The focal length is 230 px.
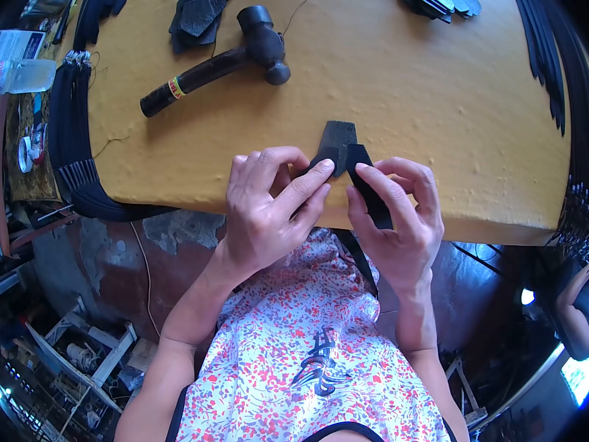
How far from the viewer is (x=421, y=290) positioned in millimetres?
224

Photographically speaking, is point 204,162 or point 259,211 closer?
point 259,211

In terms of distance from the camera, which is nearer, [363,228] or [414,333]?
[363,228]

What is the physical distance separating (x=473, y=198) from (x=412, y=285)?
146mm

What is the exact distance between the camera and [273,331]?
0.908ft

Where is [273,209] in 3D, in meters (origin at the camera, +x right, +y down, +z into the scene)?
(-0.017, -0.009, 0.181)

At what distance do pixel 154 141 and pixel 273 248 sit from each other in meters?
0.182

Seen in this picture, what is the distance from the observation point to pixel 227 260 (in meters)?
0.235

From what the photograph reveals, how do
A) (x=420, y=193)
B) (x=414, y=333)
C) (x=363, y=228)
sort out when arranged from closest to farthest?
(x=420, y=193) < (x=363, y=228) < (x=414, y=333)

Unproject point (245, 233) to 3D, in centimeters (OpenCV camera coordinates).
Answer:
(-4.1, 1.1, 19.0)

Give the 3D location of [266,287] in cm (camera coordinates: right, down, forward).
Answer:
(-4.8, 11.4, 37.8)

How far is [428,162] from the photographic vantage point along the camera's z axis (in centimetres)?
21.4

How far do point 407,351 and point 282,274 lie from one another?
274 millimetres

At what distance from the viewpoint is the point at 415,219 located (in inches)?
6.37

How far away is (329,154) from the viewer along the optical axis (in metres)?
0.213

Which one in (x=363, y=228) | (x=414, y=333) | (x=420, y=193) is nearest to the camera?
(x=420, y=193)

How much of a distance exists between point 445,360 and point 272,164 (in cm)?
229.5

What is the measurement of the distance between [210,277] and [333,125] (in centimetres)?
21.7

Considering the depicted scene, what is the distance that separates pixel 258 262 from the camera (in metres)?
0.219

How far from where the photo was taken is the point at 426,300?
0.245 metres

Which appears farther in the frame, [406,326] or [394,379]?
[406,326]

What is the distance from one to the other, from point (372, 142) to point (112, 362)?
216.3 centimetres

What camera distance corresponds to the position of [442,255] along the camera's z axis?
1.173m
